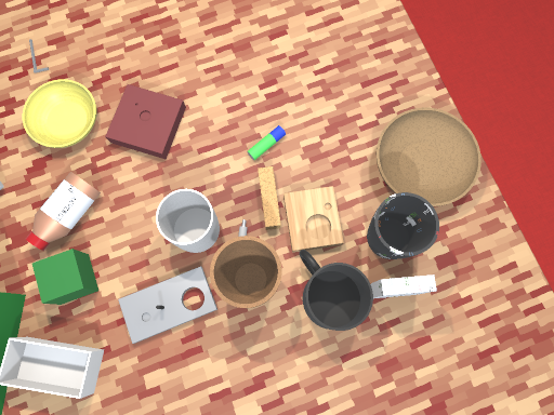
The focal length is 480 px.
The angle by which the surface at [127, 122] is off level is 0 deg.
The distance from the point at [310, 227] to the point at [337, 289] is 9.8 centimetres.
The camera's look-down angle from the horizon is 77 deg.
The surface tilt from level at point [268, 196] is 0 deg.
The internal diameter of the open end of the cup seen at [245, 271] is 7.9 centimetres.
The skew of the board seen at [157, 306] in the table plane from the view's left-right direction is 22 deg.
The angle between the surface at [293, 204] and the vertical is 90 deg.
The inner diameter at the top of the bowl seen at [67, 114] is 10.6 centimetres.
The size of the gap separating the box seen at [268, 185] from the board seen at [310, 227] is 1.0 centimetres.
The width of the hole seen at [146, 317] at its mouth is 1.3 centimetres.
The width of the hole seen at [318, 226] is 3.8 centimetres.
